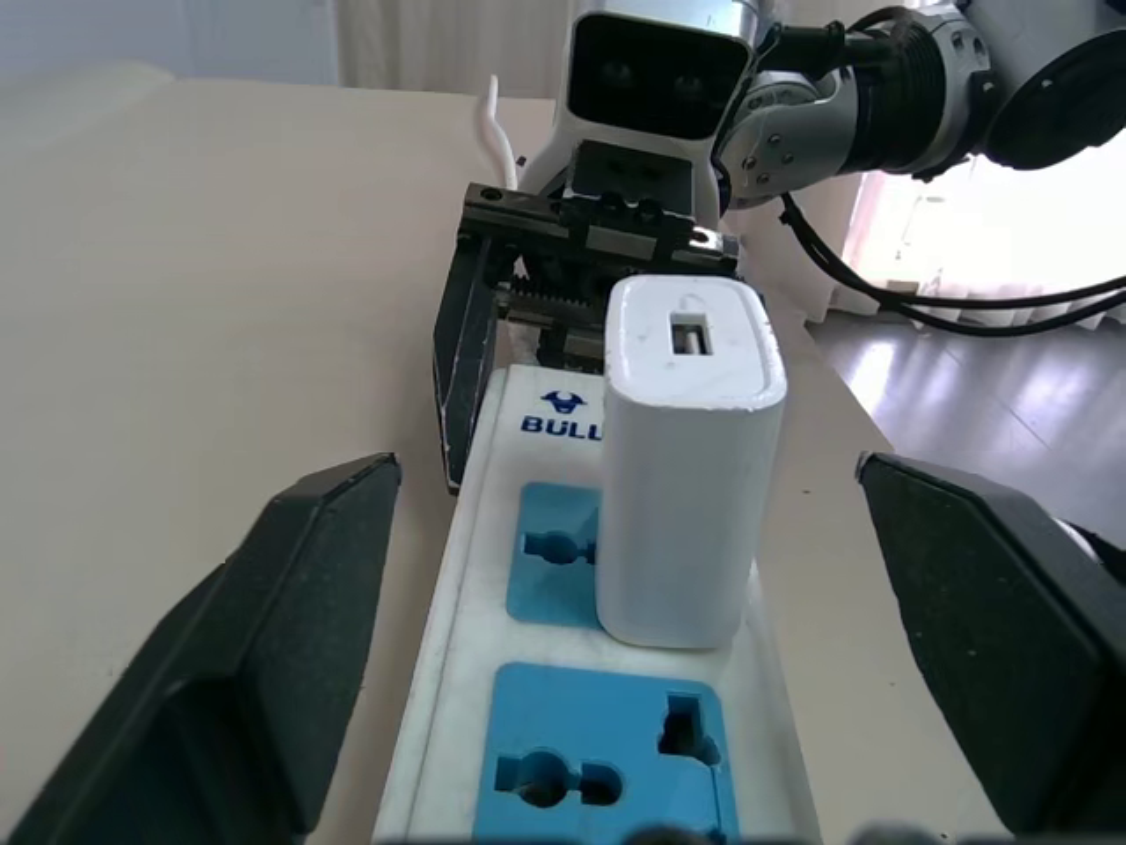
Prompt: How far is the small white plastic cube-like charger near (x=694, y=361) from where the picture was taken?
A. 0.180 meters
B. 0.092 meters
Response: B.

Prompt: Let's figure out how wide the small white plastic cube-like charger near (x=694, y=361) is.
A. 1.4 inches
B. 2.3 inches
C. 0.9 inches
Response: C.

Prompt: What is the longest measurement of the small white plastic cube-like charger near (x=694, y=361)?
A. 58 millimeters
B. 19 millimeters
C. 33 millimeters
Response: A.

